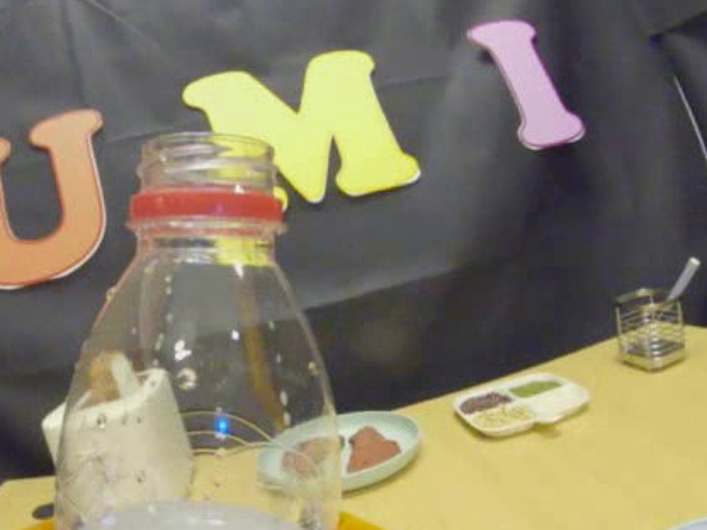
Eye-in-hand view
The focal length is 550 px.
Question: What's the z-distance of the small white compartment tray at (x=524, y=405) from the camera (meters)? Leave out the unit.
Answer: 0.712

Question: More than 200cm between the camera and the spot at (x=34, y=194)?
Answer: nope

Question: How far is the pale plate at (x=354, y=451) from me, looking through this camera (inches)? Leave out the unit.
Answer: 26.2

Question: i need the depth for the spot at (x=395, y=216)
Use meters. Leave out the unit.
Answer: 0.922

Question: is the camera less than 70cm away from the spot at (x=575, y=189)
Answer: nope

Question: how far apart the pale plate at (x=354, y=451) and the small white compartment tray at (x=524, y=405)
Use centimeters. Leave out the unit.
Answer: 24.7

